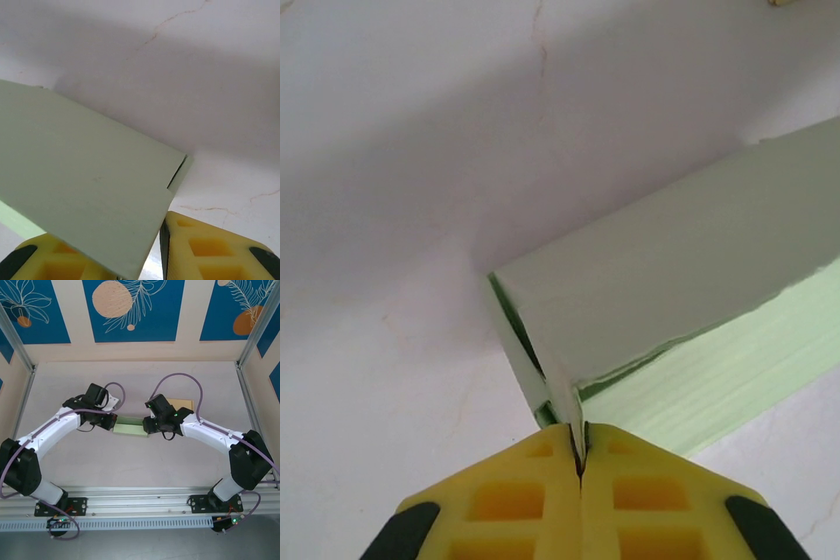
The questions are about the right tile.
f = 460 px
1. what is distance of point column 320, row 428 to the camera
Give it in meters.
~0.20 m
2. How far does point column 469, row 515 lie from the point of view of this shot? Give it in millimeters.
~61 mm
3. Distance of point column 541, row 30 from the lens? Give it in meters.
~0.22 m
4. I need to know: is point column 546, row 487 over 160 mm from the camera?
No
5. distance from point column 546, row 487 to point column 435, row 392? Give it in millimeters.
~150 mm
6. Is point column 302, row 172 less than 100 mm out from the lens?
No
